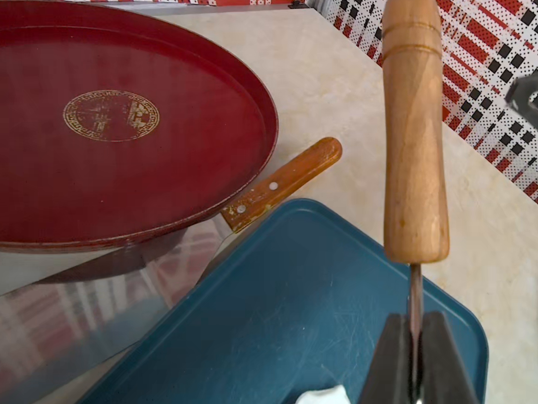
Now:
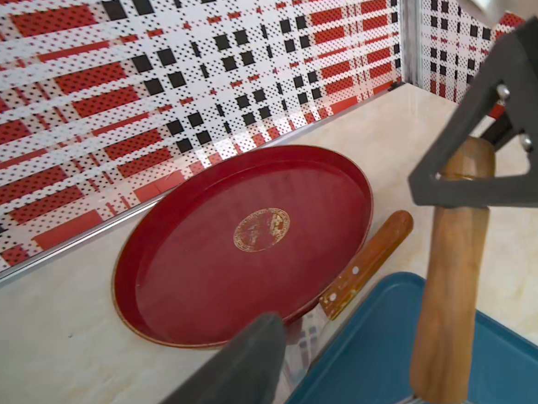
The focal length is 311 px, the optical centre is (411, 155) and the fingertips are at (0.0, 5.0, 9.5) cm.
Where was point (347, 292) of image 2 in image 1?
[261, 207]
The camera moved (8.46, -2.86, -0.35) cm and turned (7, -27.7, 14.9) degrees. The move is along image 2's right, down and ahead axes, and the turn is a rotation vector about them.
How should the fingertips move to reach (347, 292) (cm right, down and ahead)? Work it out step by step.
In image 1: (261, 207)
Lens distortion: small
With the camera's turn undone = (261, 207) rotated by (-7, 27.7, -14.9) degrees = (440, 257)
Shift in x = 440 - 347 = 93 px
Pixels from centre = 440 - 411 = 29 px
Depth = (focal length * move right - pixels from centre * move ahead) / shift = (311 * 8.46 - 29 * (-0.35)) / 93 = (2631.06 - (-10.15)) / 93 = 2641.21 / 93 = 28.4 cm
Right of the camera: about -5.8 cm
Down from the camera: about 11.8 cm
Offset = (right, down, depth) - fingertips = (-5.8, 11.8, 28.4) - (0.0, 5.0, 9.5) = (-5.8, 6.8, 18.9) cm
Between the fingers? no
